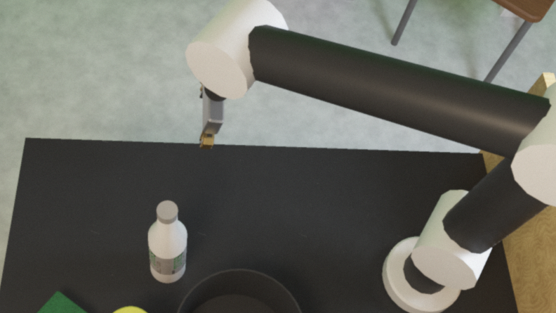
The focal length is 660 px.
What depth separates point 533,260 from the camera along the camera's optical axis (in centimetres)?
114.2

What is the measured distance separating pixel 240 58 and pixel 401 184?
0.523m

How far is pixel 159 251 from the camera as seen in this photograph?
1.002 m

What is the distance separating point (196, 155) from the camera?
125.3cm

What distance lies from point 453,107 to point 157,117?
5.286 ft

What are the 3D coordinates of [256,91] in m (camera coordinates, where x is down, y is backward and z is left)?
(-0.234, -2.374, 0.078)

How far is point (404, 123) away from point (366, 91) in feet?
0.203

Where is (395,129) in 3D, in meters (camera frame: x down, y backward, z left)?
(-0.099, -2.378, -0.427)

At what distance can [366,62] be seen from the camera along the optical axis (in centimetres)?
83.8

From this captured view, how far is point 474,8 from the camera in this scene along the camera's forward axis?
2.741m

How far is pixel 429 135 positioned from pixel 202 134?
143.2cm

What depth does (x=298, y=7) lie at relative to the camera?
2.605 m

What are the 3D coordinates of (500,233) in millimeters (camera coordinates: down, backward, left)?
(105, -899, -306)

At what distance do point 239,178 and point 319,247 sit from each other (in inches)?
7.84

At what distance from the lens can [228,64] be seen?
903 mm

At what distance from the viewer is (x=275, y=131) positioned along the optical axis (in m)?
2.301

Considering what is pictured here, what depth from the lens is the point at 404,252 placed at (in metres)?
1.175
